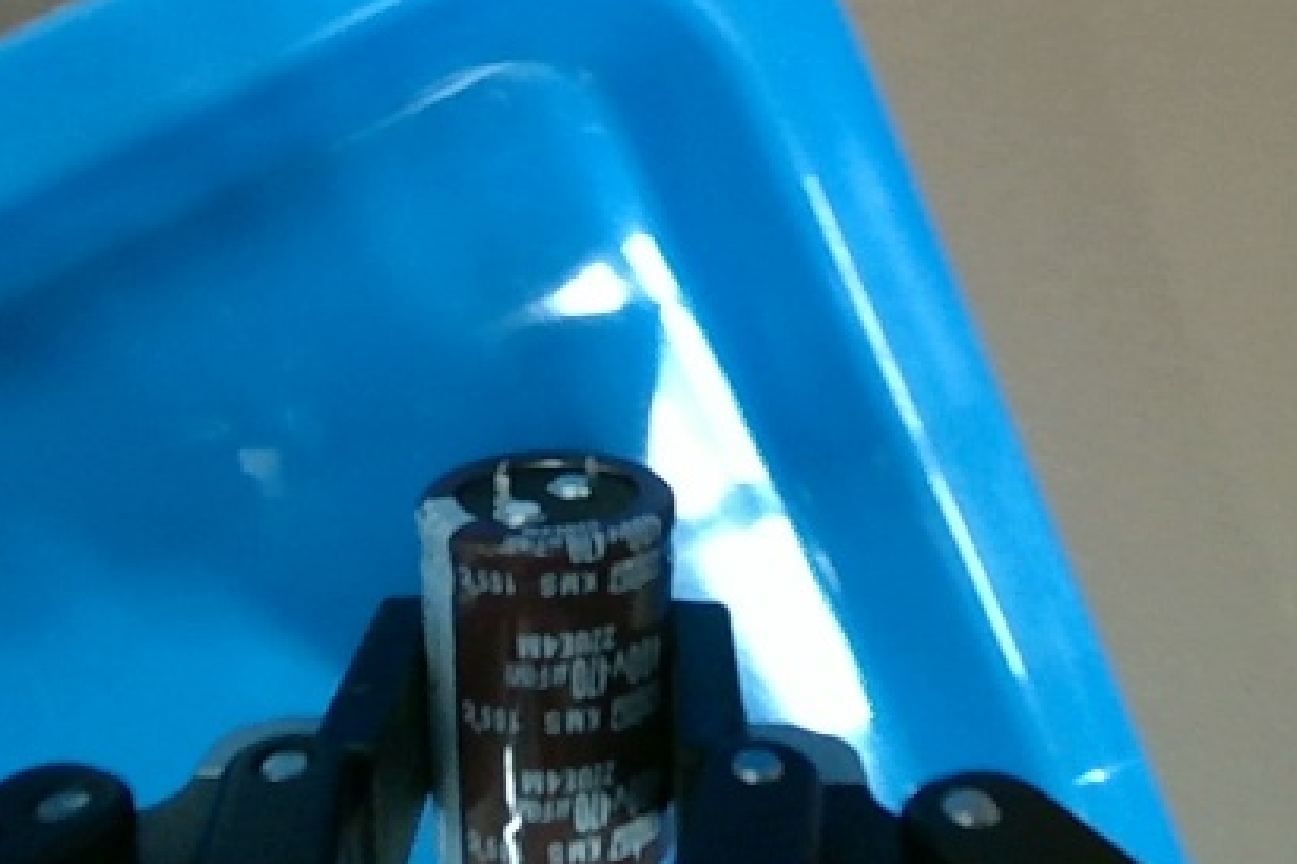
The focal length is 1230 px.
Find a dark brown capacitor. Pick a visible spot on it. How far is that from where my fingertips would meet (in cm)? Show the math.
Where the fingertips would meet: at (550, 717), depth: about 16.4 cm
Dark brown capacitor: at (545, 685), depth: about 13.1 cm
Ahead = object depth - fingertip depth = 13.1 - 16.4 = -3.3 cm
Right of the fingertips: about 0.2 cm
Down from the fingertips: about -1.6 cm
Straight-line distance = sqrt(ahead^2 + right^2 + down^2) = sqrt((-3.3)^2 + 0.2^2 + (-1.6)^2) = 3.7 cm
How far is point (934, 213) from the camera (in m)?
0.171
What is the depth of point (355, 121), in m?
0.148
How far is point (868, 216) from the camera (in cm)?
13.3
